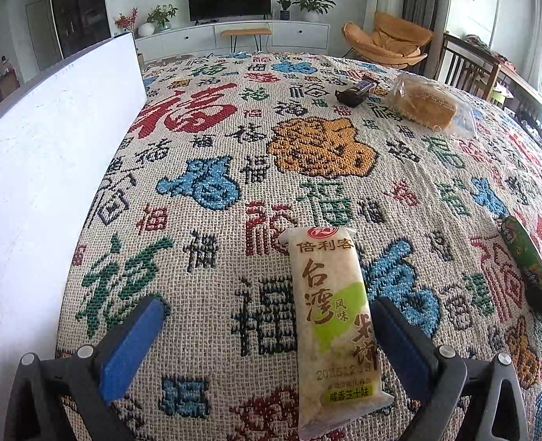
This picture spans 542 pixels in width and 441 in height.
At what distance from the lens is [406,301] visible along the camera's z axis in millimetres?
112

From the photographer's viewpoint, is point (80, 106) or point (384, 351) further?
point (80, 106)

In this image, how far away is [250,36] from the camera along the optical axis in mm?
1945

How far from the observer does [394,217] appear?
0.479ft

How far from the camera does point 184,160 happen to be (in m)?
0.18

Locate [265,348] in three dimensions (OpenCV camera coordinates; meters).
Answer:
(-0.002, 0.057, 0.098)

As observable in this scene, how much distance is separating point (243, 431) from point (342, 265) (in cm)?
8.8

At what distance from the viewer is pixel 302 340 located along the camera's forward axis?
0.09m

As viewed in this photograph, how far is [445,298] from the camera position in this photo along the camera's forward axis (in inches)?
4.35

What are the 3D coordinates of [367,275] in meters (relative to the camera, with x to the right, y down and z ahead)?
(0.053, 0.029, 0.122)

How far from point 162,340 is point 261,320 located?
4.9cm

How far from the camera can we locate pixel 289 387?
8.7 centimetres

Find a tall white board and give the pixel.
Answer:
(25, 156)

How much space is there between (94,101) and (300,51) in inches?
103.97

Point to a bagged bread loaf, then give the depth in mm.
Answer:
(427, 104), 208 mm

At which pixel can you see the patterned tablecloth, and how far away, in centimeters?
[222, 148], 18.6 centimeters

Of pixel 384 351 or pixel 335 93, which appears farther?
pixel 335 93

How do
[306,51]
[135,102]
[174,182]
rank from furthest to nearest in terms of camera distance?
[306,51]
[135,102]
[174,182]

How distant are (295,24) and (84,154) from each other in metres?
2.66

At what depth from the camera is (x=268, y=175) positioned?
168mm

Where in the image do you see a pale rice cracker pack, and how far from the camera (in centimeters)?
[334,325], 8.9 centimeters
